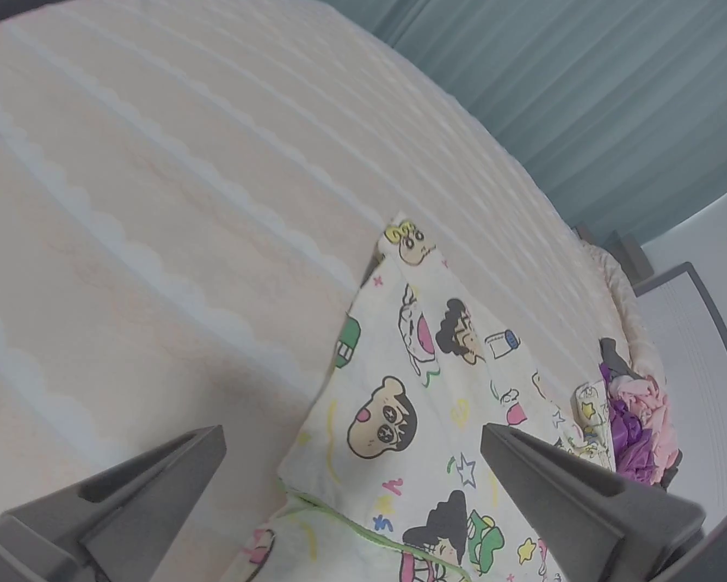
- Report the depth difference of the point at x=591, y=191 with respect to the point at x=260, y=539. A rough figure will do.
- 1053 mm
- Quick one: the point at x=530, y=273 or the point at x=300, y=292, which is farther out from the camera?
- the point at x=530, y=273
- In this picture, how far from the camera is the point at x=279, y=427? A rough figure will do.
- 124 mm
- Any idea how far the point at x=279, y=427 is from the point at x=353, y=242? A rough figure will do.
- 140 mm
